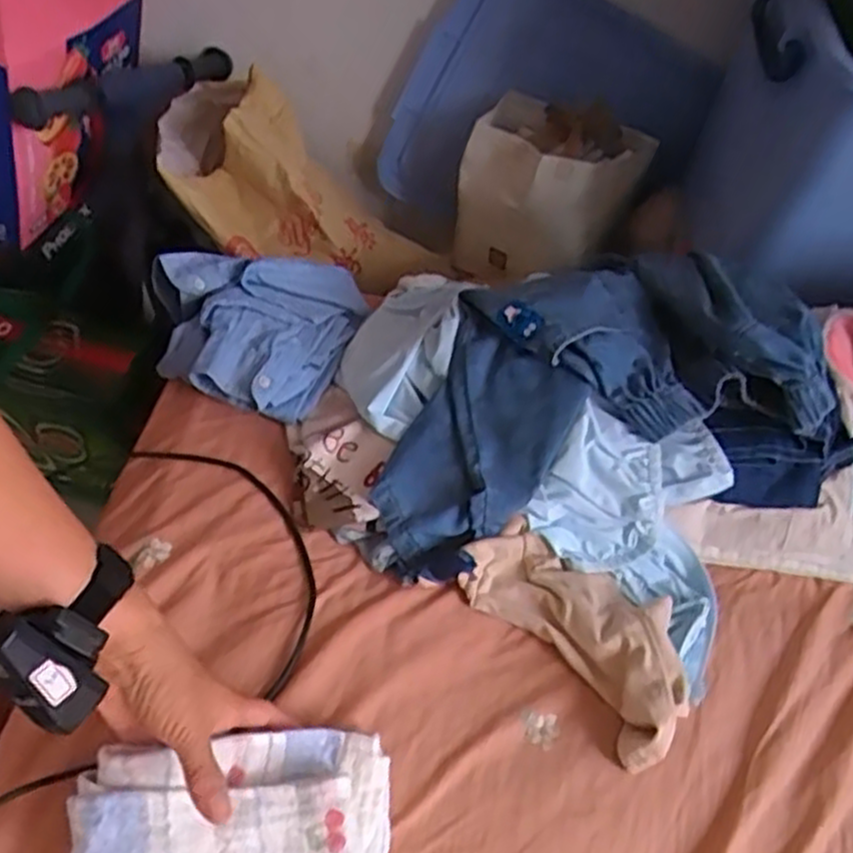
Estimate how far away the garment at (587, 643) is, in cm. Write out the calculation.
Edge pixels: (465, 547), (664, 758)
Physical size: about 21.8 cm
Size in pixels = sqrt((664 - 465)^2 + (758 - 547)^2) = 290 px
Focal length: about 800 px
Depth = focal length * physical size / size in pixels = 800 * 21.8 / 290 = 60.1 cm
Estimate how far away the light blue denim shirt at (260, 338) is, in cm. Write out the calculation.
Edge pixels: (164, 307), (369, 307)
Physical size: about 19.6 cm
Size in pixels = 369 - 164 = 205 px
Depth = focal length * physical size / size in pixels = 800 * 19.6 / 205 = 76.5 cm
